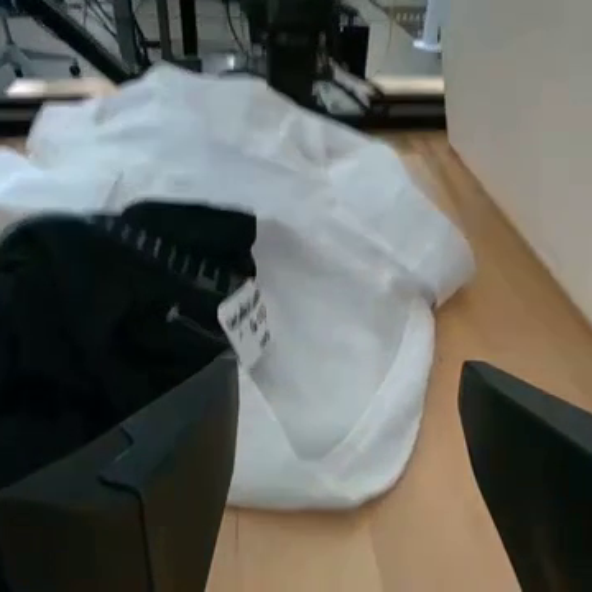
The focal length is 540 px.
In the photo, does the small white tag at (249,316) appear to the left of the hand? Yes or no?
Answer: yes
What's the forward offset of the small white tag at (249,316) from the fingertips along the tool axis? [cm] No need to be exact. Just the number.
Answer: 16
